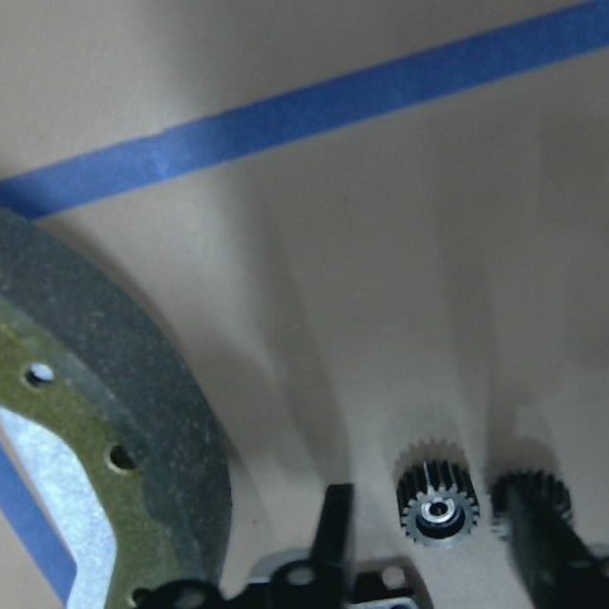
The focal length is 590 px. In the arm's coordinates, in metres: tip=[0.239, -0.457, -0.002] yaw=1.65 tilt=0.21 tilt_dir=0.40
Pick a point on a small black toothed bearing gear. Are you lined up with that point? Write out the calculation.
Small black toothed bearing gear: at (438, 504)
Going straight down, the gripper lands at: (432, 517)
Gap right in the image: about 0.001 m
Gap up in the image: about 0.004 m
Image right, in the arm's axes = (cos(yaw), sin(yaw)) = (cos(1.65), sin(1.65)) = (-0.079, 0.997)
Image up, in the arm's axes = (-sin(yaw), cos(yaw)) = (-0.997, -0.079)
Move = gap right * image right + gap up * image up = 0.001 * (-0.079, 0.997) + 0.004 * (-0.997, -0.079) = (-0.004, 0.001) m
Goal = tip + move = (0.239, -0.457) + (-0.004, 0.001) = (0.235, -0.456) m
Length of the move = sqrt((-0.004)^2 + 0.001^2) = 0.004 m
Lined up (within 0.02 m)? 0.004 < 0.02, so yes
